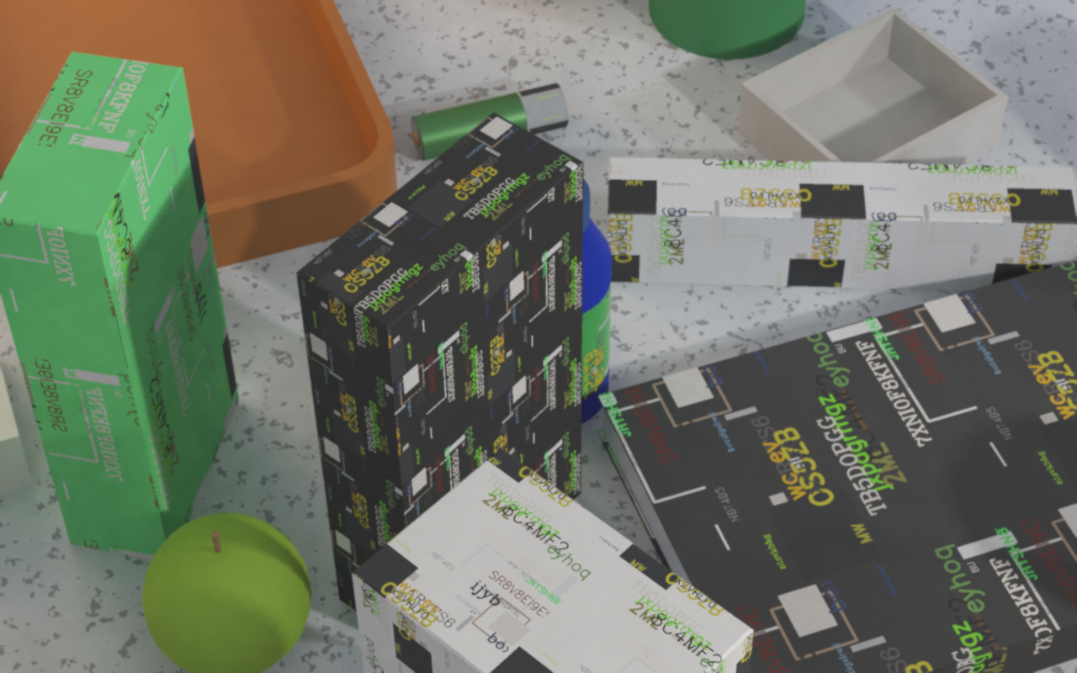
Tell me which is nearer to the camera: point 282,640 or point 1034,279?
point 282,640

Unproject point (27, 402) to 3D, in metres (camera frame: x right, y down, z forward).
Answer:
(-0.213, 0.027, 0.915)

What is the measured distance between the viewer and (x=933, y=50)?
40.06 inches

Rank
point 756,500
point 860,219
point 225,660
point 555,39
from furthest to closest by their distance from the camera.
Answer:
point 555,39 → point 860,219 → point 756,500 → point 225,660

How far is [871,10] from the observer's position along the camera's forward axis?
3.541ft

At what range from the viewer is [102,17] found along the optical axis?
3.532 feet

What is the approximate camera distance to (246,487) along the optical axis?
884 mm

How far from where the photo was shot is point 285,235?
966mm

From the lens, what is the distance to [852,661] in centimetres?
79.8

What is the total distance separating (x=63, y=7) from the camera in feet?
3.549

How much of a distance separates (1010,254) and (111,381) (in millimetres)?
388

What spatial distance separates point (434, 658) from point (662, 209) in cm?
31.9

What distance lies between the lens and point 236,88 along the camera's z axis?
104.1 centimetres

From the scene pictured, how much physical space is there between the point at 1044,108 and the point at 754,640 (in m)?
0.352

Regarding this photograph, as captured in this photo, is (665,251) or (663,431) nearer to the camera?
(663,431)

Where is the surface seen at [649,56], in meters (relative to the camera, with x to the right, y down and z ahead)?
(0.054, -0.135, 1.058)

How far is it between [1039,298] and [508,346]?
267mm
